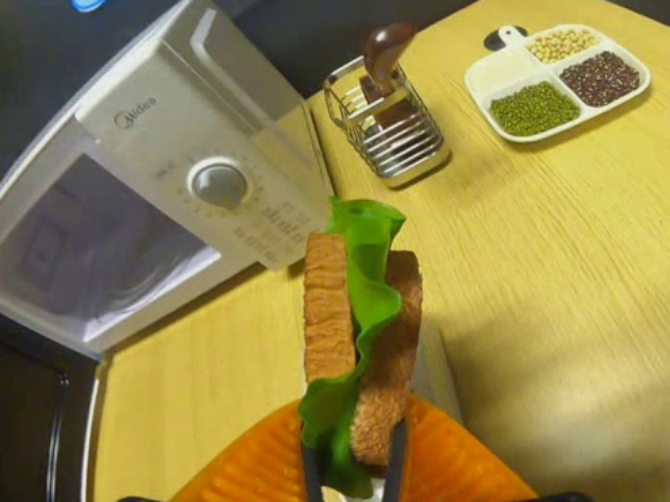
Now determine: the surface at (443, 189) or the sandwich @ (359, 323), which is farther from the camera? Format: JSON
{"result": "surface at (443, 189)"}
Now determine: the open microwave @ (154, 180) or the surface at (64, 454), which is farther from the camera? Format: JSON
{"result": "surface at (64, 454)"}
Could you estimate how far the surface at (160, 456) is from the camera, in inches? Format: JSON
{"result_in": 14.7}
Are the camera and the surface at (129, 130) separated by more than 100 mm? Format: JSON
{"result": true}
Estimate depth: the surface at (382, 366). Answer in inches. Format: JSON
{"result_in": 4.9}
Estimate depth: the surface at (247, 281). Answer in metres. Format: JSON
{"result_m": 0.448}
